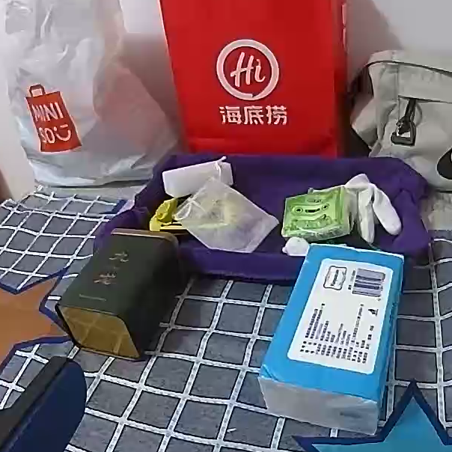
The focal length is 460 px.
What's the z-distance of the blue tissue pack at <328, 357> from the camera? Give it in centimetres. 32.5 centimetres
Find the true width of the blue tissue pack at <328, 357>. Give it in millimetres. 91 millimetres
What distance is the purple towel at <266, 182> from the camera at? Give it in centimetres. 62.5 centimetres
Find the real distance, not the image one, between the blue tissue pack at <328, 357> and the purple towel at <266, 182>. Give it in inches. 13.5 inches
